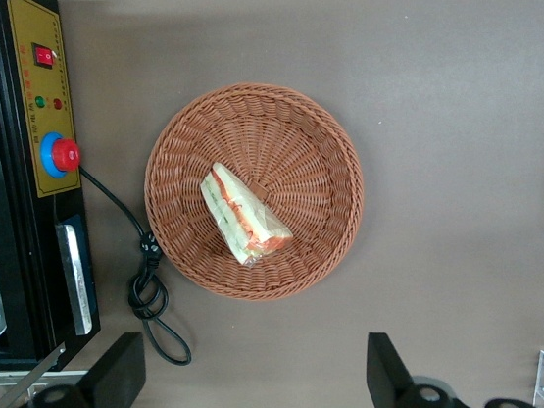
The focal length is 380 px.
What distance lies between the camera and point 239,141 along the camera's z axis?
536 mm

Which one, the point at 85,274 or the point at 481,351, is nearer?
the point at 85,274

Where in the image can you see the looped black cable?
(152,295)

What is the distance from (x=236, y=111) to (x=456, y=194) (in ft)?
1.113

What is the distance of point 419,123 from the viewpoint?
1.754ft

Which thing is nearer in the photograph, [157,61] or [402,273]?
[157,61]

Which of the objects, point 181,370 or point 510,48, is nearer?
point 510,48

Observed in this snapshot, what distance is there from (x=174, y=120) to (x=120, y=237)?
8.39 inches

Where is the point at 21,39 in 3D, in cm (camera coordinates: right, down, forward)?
(-27.9, -18.2, 43.9)

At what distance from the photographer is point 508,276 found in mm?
568

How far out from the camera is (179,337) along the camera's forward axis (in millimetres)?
605

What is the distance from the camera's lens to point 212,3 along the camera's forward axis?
0.522m

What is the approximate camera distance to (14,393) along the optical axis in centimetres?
41.5

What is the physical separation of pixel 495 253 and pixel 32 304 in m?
0.636

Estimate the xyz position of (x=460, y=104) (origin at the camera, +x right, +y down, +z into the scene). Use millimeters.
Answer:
(265, -140, 527)

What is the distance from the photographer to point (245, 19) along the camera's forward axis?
1.717 feet

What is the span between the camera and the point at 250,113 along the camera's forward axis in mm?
525

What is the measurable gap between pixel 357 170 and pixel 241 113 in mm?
174
